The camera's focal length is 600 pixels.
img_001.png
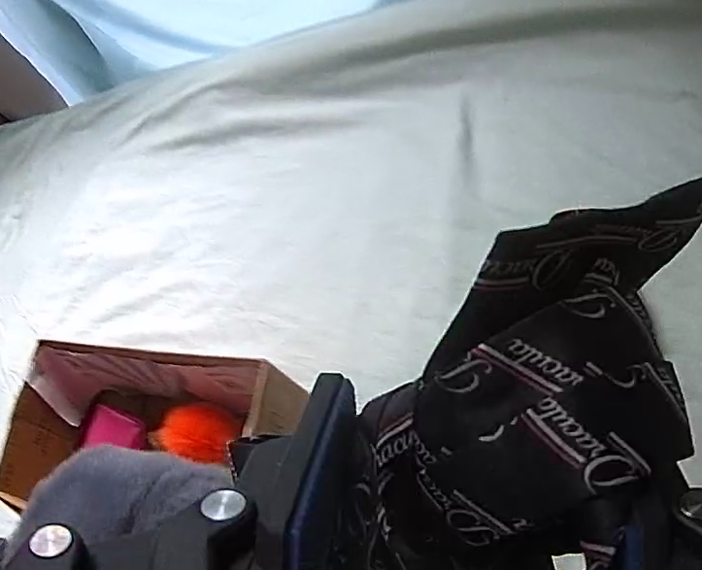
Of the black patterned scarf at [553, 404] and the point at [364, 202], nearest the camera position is the black patterned scarf at [553, 404].
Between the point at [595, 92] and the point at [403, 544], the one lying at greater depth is the point at [595, 92].
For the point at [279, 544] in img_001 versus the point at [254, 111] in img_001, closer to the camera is the point at [279, 544] in img_001.
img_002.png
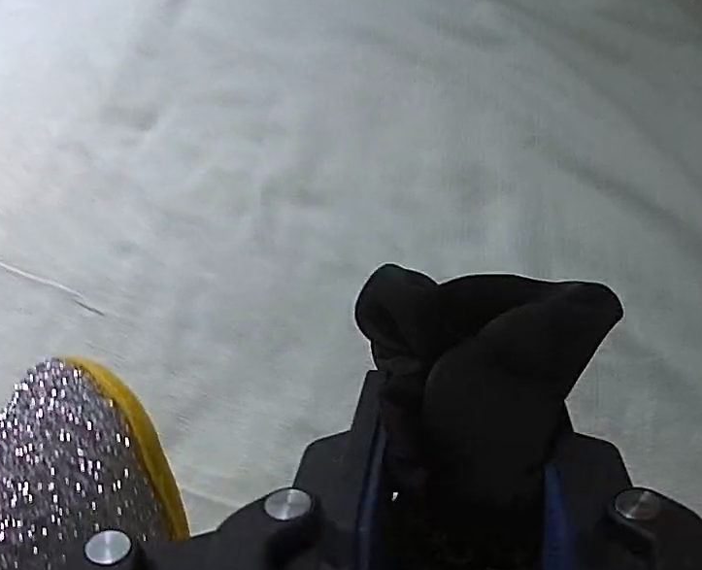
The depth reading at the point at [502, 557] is 4 inches.
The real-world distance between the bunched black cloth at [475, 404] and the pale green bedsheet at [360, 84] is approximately 11 inches.
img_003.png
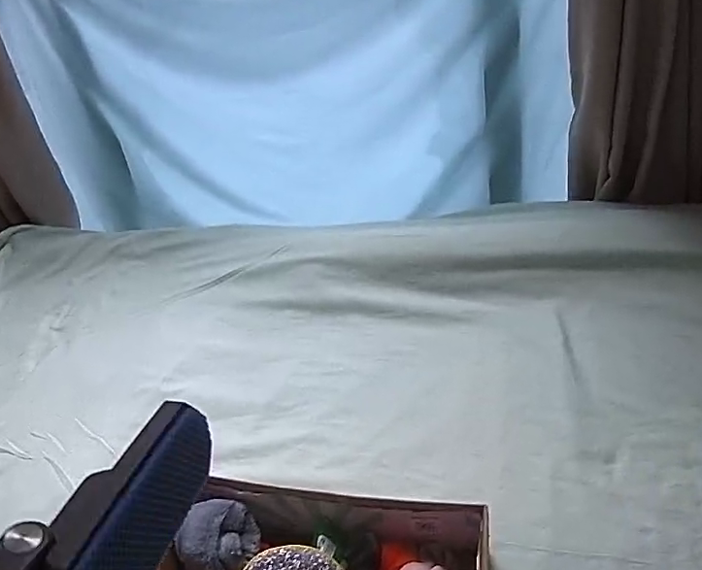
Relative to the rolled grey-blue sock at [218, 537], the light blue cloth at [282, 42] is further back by 21 inches.
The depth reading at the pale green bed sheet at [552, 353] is 29 inches.
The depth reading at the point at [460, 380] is 30 inches.
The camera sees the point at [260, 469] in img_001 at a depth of 4 inches.
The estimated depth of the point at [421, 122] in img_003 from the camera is 45 inches.
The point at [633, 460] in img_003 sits 24 inches from the camera.
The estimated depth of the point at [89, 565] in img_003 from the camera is 3 inches.
